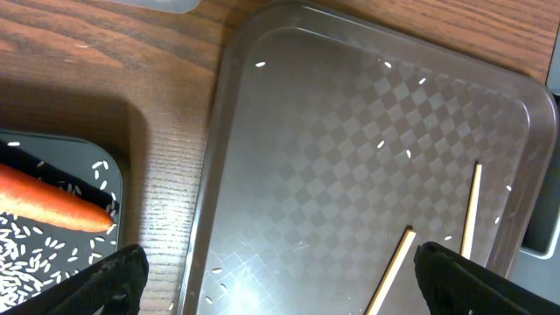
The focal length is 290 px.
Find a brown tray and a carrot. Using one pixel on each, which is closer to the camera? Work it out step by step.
Brown tray: pixel (360, 117), depth ≈ 22.4 cm
Carrot: pixel (33, 200), depth ≈ 16.8 cm
Depths: 16.8 < 22.4
Closer to the camera: carrot
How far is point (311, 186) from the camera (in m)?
0.225
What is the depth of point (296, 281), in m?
0.237
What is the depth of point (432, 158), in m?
0.244
